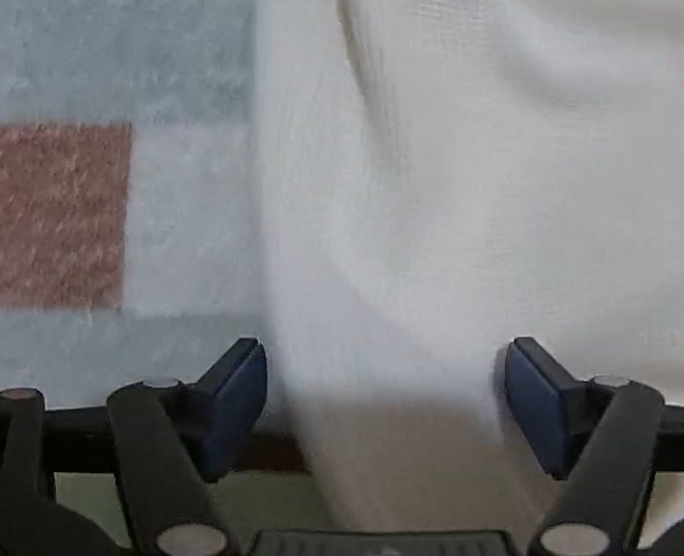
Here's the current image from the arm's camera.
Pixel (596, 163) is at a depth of 179 mm.
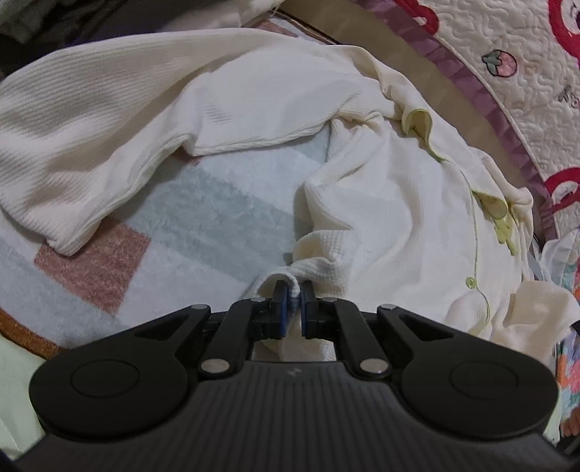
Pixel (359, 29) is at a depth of 397 mm.
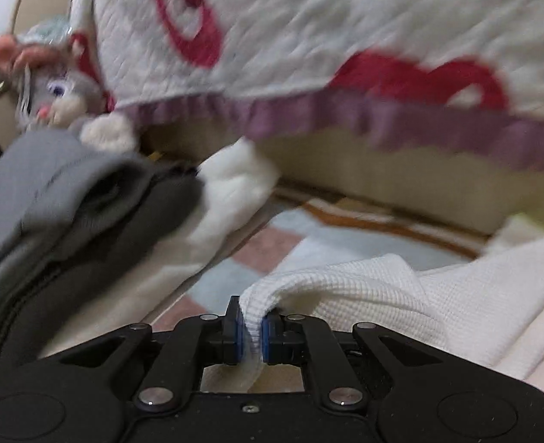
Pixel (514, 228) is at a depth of 232 mm.
